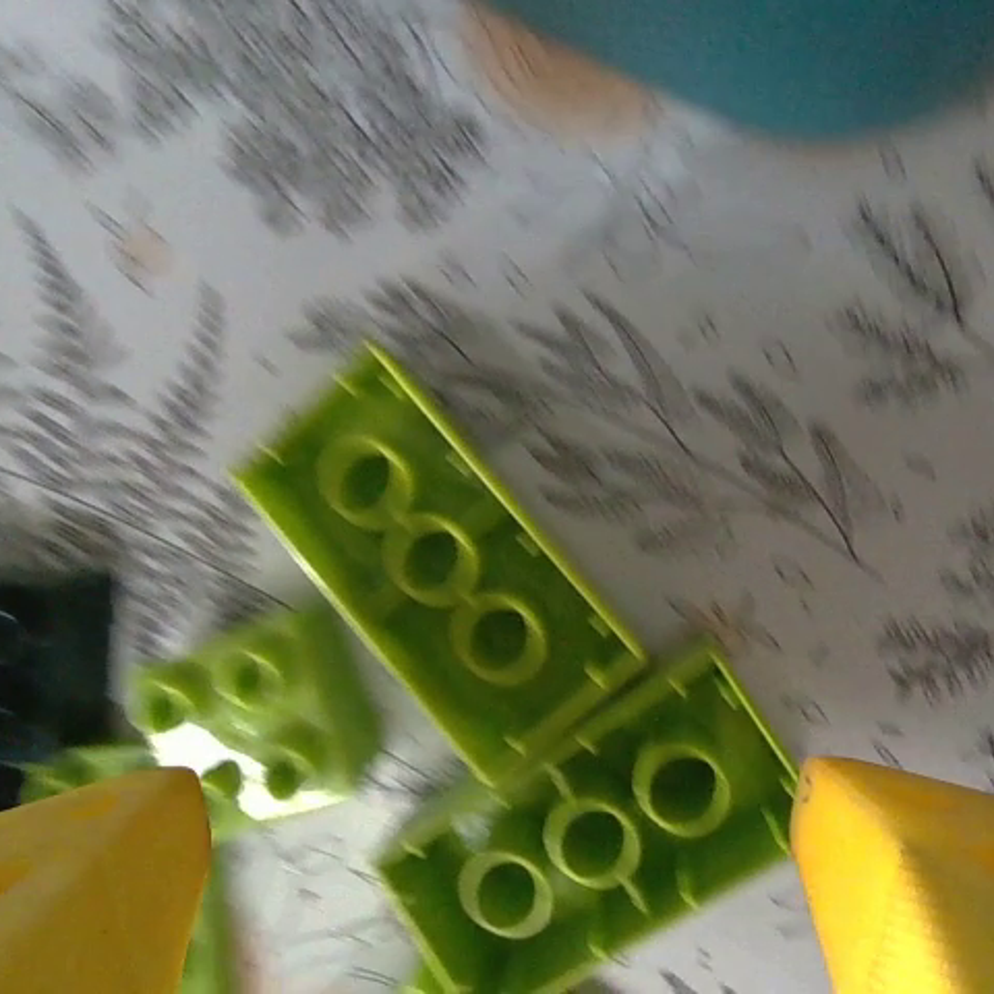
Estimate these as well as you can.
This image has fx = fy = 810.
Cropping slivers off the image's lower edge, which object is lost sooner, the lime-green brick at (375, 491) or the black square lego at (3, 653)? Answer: the black square lego
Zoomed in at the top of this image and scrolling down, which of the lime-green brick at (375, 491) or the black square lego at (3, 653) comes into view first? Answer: the lime-green brick
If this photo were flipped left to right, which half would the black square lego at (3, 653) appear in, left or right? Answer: right
